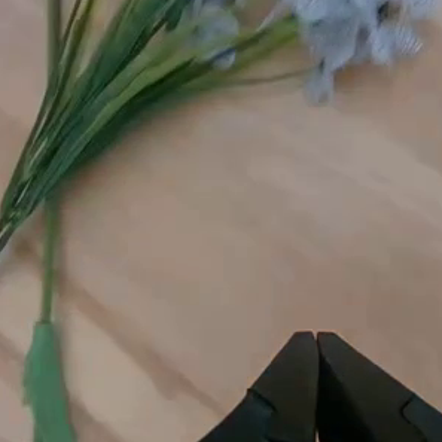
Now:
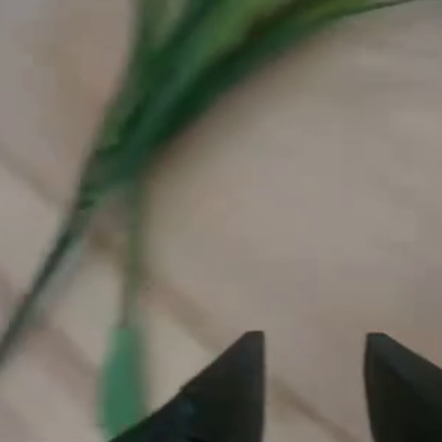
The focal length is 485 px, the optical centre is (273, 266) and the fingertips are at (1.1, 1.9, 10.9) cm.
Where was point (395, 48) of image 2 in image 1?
[262, 116]
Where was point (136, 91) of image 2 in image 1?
[49, 135]
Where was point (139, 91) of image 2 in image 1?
[51, 135]
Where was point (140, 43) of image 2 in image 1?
[56, 98]
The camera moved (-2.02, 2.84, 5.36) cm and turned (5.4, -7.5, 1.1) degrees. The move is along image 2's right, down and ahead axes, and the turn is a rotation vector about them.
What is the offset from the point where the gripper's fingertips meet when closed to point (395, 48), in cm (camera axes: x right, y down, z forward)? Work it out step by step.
Match in image 1: (262, 116)
Lens distortion: small
Corrected for the turn = (262, 116) rotated by (-5.4, 7.5, -1.1) degrees = (323, 164)
Shift in y = 164 - 48 = 116 px
Pixels from centre = 164 - 266 = -102 px
Depth = (focal length × move down - pixels from centre × move ahead) / shift = (485 × 2.84 - (-102) × 5.36) / 116 = (1377.4 - (-546.72)) / 116 = 1924.12 / 116 = 16.6 cm
Right of the camera = (x - centre x) × depth / focal length = (395 - 273) × 16.6 / 485 = 4.2 cm
Down from the camera = (y - centre y) × depth / focal length = (48 - 266) × 16.6 / 485 = -7.5 cm
Offset = (right, down, depth) - fingertips = (4.2, -7.5, 16.6) - (1.1, 1.9, 10.9) = (3.1, -9.4, 5.7) cm
Would closing now pinch that exact spot? no
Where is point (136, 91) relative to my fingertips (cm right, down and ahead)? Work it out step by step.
Match in image 1: (49, 135)
Lens distortion: small
Corrected for the turn = (49, 135) rotated by (-5.4, 7.5, -1.1) degrees = (124, 192)
Shift in y = 192 - 91 = 101 px
Pixels from centre = 192 - 266 = -74 px
Depth = (focal length × move down - pixels from centre × move ahead) / shift = (485 × 2.84 - (-74) × 5.36) / 101 = (1377.4 - (-396.64)) / 101 = 1774.04 / 101 = 17.6 cm
Right of the camera = (x - centre x) × depth / focal length = (136 - 273) × 17.6 / 485 = -5.0 cm
Down from the camera = (y - centre y) × depth / focal length = (91 - 266) × 17.6 / 485 = -6.4 cm
Offset = (right, down, depth) - fingertips = (-5.0, -6.4, 17.6) - (1.1, 1.9, 10.9) = (-6.1, -8.3, 6.7) cm
Would closing now pinch that exact spot? no
